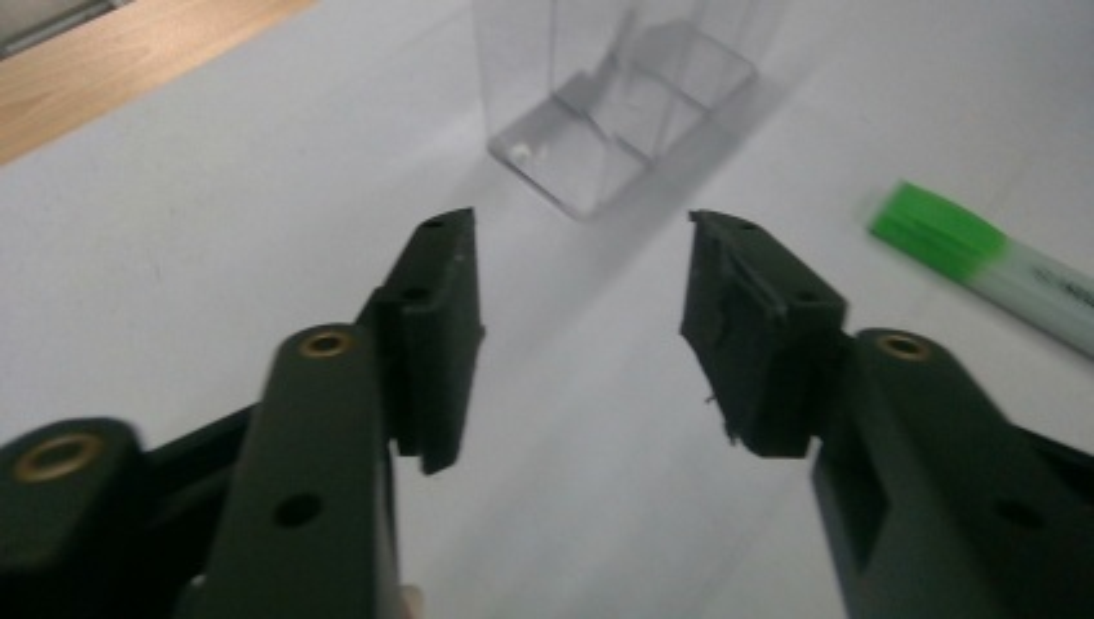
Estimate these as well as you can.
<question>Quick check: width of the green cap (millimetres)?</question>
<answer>24 millimetres.</answer>
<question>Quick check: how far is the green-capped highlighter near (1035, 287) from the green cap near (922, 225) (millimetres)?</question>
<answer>41 millimetres.</answer>
